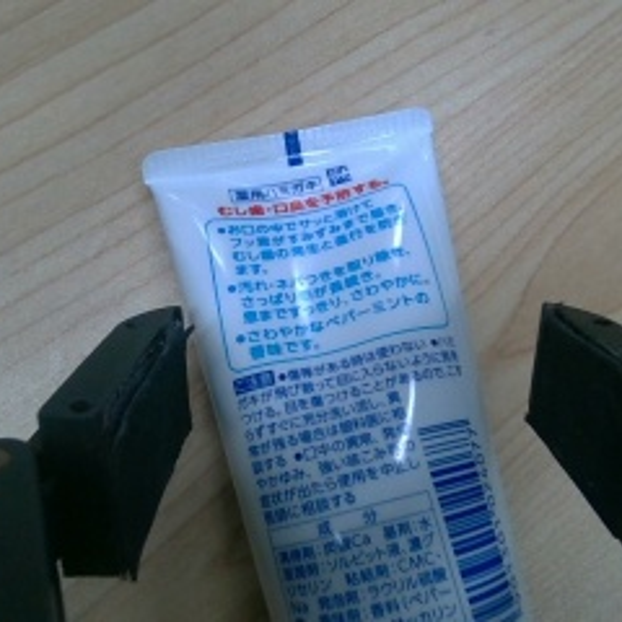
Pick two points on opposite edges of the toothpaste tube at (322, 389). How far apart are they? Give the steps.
Actual size: about 5.2 cm
Endpoints: (213, 411), (470, 361)
Apparent size = sqrt((470 - 213)^2 + (411 - 361)^2) = 262 px
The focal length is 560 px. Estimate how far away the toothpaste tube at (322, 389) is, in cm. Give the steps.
Distance from the camera = focal length * actual size / apparent size = 560 * 5.2 / 262 = 11.1 cm
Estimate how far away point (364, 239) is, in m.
0.114
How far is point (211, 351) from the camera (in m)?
0.110
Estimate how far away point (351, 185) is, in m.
0.117
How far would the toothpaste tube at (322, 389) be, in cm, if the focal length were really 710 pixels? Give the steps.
Distance from the camera = focal length * actual size / apparent size = 710 * 5.2 / 262 = 14.1 cm
